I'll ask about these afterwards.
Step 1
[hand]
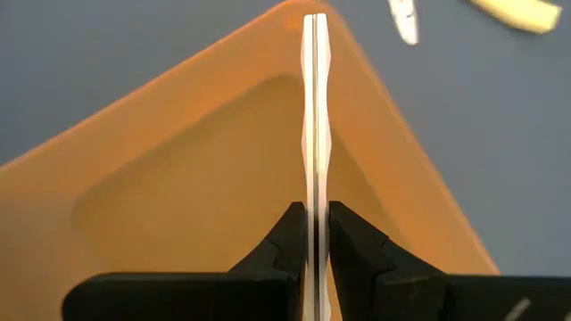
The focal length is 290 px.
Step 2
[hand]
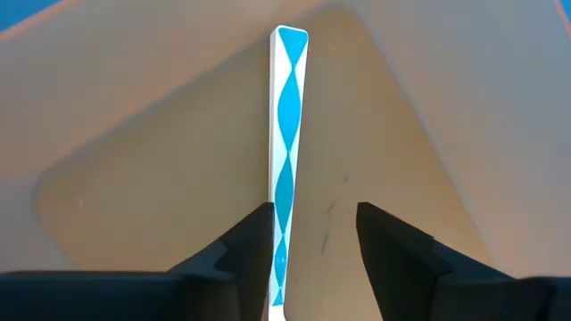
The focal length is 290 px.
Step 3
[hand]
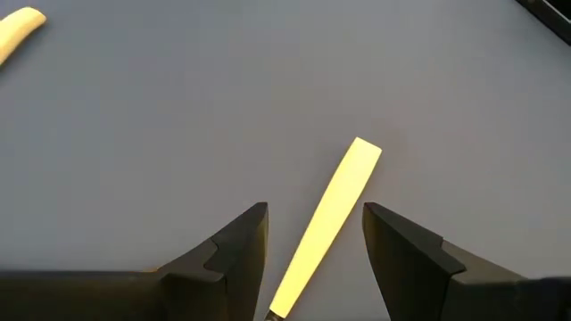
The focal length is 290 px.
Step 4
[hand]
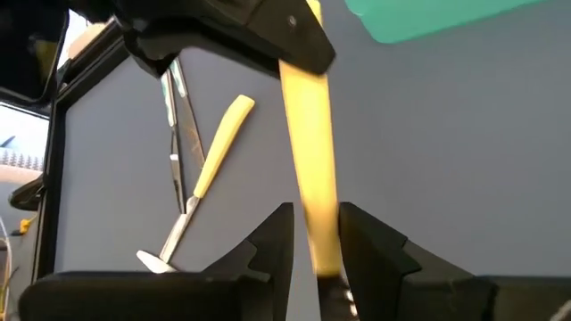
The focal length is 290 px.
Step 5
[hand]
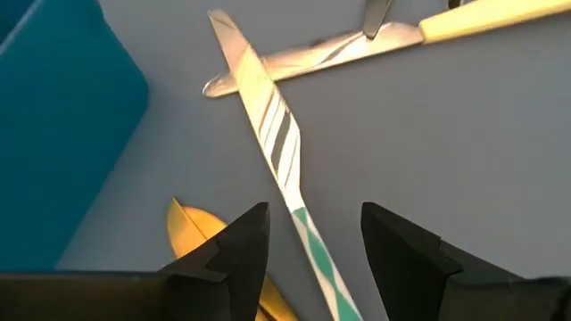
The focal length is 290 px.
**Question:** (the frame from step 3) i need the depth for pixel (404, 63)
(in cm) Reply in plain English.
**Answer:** The camera is 22.1 cm from pixel (404, 63).

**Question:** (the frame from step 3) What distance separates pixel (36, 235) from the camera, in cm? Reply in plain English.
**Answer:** About 18.1 cm from the camera.

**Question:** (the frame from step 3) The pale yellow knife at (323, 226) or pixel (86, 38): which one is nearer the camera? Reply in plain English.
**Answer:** The pale yellow knife at (323, 226) is nearer.

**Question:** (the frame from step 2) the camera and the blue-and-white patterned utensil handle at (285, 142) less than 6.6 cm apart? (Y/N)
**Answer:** N

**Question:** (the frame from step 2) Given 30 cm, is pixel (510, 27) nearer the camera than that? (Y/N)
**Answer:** Y

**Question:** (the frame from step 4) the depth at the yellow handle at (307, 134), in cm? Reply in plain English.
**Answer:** Around 10.3 cm.

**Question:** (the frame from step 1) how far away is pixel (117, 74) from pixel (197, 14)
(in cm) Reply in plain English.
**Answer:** Straight line: 6.6 cm.

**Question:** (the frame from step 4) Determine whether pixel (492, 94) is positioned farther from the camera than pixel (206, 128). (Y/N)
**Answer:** N

